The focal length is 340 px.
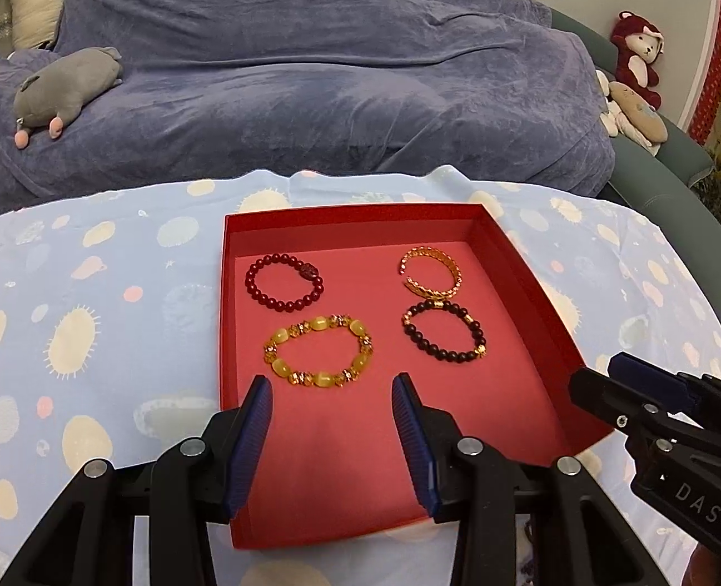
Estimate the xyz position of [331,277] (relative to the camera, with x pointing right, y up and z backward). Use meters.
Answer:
(-0.025, 0.013, -0.293)

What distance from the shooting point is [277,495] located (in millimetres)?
174

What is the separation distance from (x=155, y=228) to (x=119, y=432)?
216mm

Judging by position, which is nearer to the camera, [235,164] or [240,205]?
[240,205]

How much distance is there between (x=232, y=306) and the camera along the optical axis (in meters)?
0.249

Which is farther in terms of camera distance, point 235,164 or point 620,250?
point 235,164

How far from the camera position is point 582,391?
130mm

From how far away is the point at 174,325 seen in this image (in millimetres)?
239

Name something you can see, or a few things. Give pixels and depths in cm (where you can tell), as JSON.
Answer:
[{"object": "dark red bead bracelet", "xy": [284, 282]}, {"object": "light blue cloth", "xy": [51, 332], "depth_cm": 20.8}, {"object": "red tray", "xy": [541, 320], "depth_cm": 25.0}, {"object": "blue-grey cover", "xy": [302, 70], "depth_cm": 83.0}, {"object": "black bead bracelet", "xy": [443, 331]}, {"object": "grey plush toy", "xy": [63, 93]}]

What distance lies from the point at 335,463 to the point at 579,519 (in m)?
0.166

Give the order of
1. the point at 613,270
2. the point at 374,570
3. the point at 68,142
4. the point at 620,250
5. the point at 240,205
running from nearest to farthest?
the point at 374,570 → the point at 240,205 → the point at 613,270 → the point at 620,250 → the point at 68,142

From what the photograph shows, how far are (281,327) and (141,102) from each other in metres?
0.843

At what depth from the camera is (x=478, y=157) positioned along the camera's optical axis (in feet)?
2.789

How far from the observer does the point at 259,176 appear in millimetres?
366

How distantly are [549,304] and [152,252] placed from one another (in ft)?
1.165

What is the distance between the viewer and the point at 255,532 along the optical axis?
0.512 feet

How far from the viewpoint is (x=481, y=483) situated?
0.065m

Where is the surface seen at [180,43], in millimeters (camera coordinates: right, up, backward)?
(-591, 859, -815)
